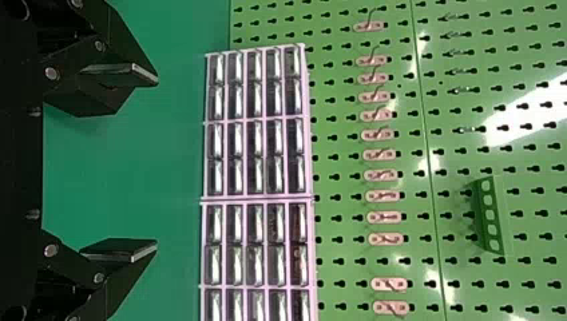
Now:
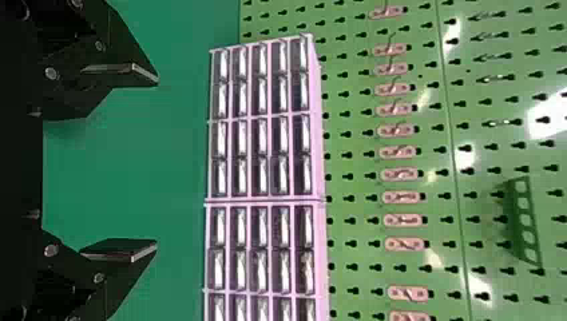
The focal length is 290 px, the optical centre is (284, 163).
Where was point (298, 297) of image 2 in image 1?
[293, 289]
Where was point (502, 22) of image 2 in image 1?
[468, 40]
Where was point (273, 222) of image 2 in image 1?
[269, 219]
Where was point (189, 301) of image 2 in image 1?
[187, 296]
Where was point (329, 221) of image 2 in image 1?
[317, 219]
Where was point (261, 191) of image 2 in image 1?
[257, 190]
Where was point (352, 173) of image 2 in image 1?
[338, 173]
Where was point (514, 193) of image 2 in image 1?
[480, 191]
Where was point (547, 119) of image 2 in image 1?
[506, 127]
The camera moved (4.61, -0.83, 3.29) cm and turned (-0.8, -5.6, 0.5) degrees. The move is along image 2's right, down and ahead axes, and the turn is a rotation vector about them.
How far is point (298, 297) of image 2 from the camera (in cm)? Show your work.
In image 1: (293, 289)
Lens distortion: small
Corrected for the turn = (293, 289) rotated by (0.8, 5.6, -0.5) degrees = (322, 285)
Parallax in x = 322 - 298 = 24 px
Pixels from centre = 322 - 284 = 38 px
Depth = (focal length * move right - pixels from centre * move ahead) / parallax = (290 * 4.61 - 38 * 3.29) / 24 = (1336.9 - 125.02) / 24 = 1211.88 / 24 = 50.5 cm
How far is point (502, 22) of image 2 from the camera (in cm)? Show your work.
In image 1: (468, 40)
Lens distortion: small
Corrected for the turn = (468, 40) rotated by (0.8, 5.6, -0.5) degrees = (511, 24)
Parallax in x = 511 - 502 = 9 px, too small to triangulate
Depth by eye ≈ 63.7 cm
